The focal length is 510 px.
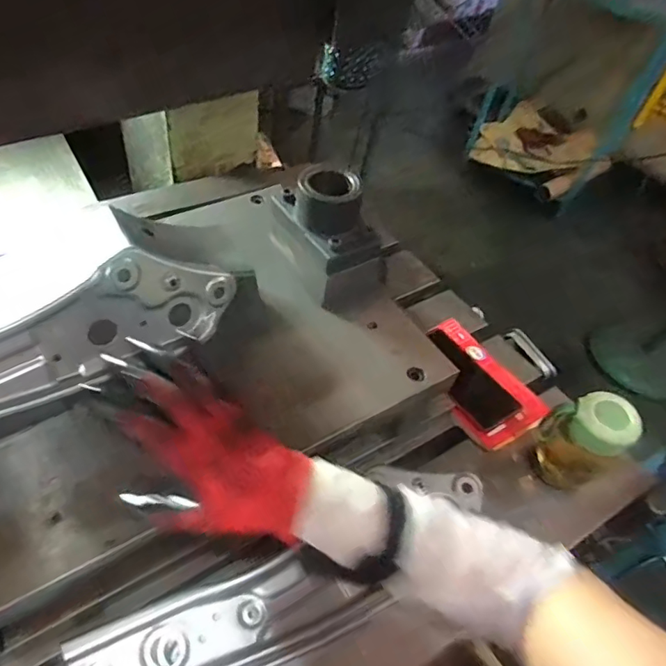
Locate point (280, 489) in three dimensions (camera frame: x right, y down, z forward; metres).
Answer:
(-0.038, 0.111, 0.352)

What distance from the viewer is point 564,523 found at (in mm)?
645

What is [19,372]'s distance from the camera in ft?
1.39

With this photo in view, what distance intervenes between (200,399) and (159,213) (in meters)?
0.54

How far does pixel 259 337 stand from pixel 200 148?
49.1 centimetres

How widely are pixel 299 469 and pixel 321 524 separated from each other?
0.04 metres

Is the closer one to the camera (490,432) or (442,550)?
(442,550)

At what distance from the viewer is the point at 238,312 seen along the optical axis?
21.80 inches

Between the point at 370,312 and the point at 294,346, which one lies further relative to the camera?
the point at 370,312

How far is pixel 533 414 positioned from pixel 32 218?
906 millimetres

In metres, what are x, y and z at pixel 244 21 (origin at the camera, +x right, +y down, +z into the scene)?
(-0.057, -0.192, 0.331)

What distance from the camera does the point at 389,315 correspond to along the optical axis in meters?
0.63

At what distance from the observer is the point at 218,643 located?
1.463ft

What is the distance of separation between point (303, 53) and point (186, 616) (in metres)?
0.47

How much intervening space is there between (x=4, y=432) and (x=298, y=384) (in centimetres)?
29.4

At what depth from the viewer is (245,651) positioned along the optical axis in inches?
17.68

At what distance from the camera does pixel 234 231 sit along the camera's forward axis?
738mm

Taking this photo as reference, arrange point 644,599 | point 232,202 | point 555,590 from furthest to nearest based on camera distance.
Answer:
1. point 644,599
2. point 232,202
3. point 555,590

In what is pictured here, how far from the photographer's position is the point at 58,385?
44.4 cm

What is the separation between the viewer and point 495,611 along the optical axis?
351 millimetres

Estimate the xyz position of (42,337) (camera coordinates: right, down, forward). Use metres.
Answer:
(-0.255, 0.004, 0.427)

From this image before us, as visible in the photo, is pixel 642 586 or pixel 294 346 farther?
pixel 642 586

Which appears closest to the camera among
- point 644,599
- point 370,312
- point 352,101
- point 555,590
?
point 555,590
